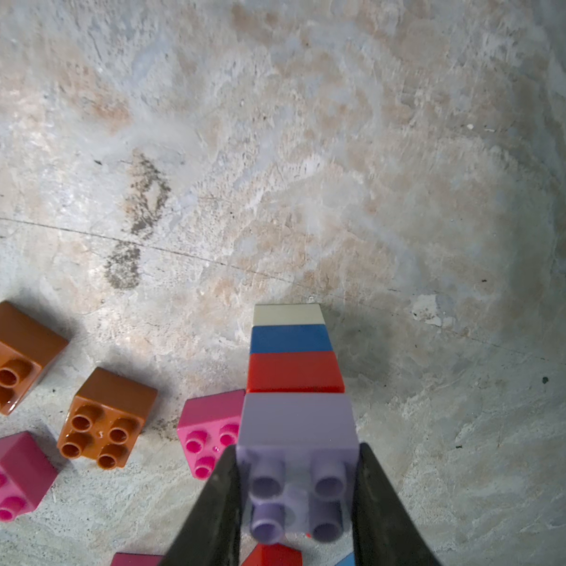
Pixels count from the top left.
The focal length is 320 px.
Which is nearer the right edge of the frame, the lilac lego brick at (x=297, y=449) or the pink brick at (x=212, y=415)?
the lilac lego brick
To stack the lilac lego brick at (x=297, y=449) on top of the pink brick at (x=212, y=415), which way across the picture must the lilac lego brick at (x=297, y=449) be moved, right or left?
left
Printing this photo line by line beginning at the top, would the lilac lego brick at (x=297, y=449) start printing later than the blue brick at (x=297, y=337)?
yes
If the picture loses rows of pixels from its bottom, does the blue brick at (x=297, y=337) outlast the lilac lego brick at (x=297, y=449)?
yes
